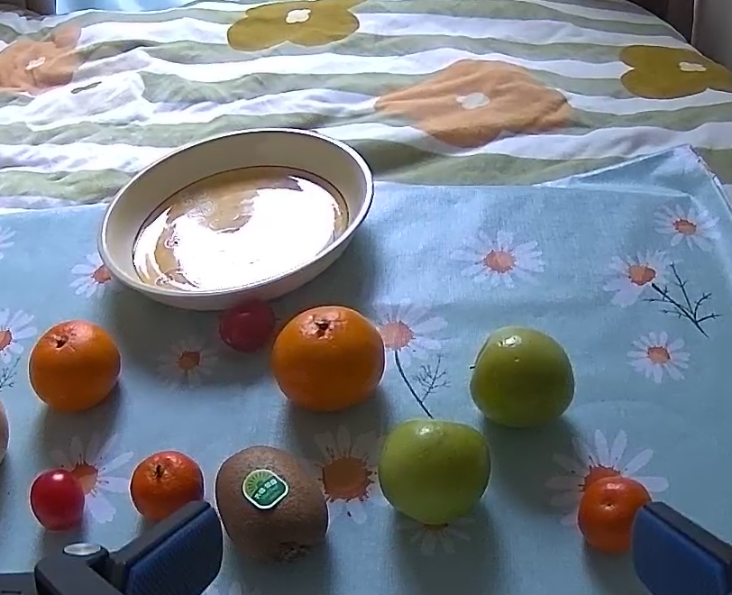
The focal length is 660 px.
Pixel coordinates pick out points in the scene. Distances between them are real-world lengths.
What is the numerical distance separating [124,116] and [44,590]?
1118mm

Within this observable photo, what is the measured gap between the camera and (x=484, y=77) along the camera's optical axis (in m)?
1.02

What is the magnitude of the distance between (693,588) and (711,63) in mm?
1229

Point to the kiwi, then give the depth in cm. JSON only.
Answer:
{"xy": [270, 500], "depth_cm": 29.7}

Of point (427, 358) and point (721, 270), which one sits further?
point (721, 270)

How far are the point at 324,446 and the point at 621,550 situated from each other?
16.6cm

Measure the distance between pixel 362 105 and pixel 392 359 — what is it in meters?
0.69

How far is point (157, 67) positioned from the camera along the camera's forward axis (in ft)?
3.81

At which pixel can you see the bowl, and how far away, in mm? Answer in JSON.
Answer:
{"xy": [114, 239], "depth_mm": 469}

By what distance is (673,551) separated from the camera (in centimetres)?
10.4

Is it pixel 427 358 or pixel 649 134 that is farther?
pixel 649 134

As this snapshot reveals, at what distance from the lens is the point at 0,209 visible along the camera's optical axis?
3.059ft

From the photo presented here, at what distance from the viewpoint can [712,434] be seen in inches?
13.35

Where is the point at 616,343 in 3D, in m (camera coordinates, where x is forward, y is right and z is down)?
(0.395, 0.154, 0.027)

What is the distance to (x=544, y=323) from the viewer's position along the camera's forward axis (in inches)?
16.25

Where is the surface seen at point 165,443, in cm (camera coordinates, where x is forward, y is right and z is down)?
(36.9, -11.6, 8.2)

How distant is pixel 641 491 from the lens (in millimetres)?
288

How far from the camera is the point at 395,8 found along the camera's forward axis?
1.23 metres

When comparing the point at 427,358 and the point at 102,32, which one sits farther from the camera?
the point at 102,32
